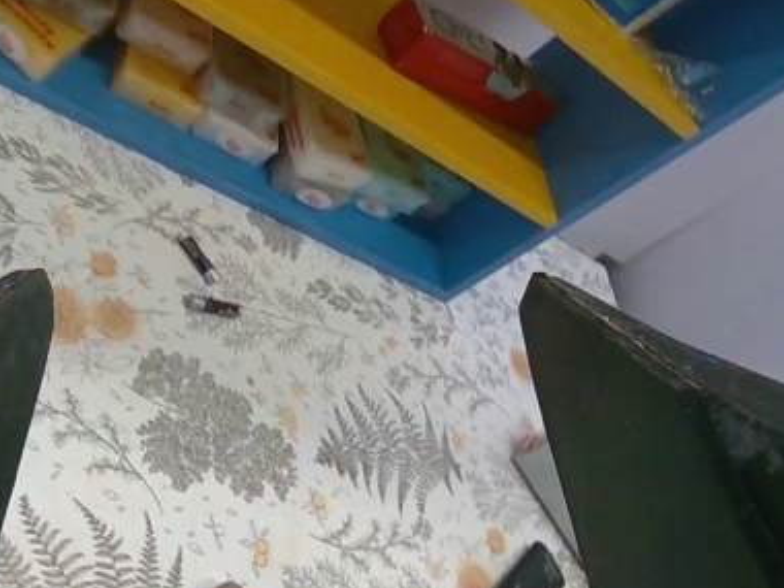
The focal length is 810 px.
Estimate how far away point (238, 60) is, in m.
0.633
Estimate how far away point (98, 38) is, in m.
0.624
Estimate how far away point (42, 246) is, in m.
0.502
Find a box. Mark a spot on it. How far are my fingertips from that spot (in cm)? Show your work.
Where the fingertips would meet: pixel (288, 295), depth ≈ 14.9 cm
Box: pixel (432, 46), depth ≈ 62.1 cm
Ahead = object depth - fingertip depth = 62.1 - 14.9 = 47.2 cm
Right of the fingertips ≈ 10.6 cm
Down from the fingertips ≈ -13.4 cm
Straight-line distance = √(ahead² + right² + down²) = √(47.2² + 10.6² + (-13.4)²) = 50.2 cm
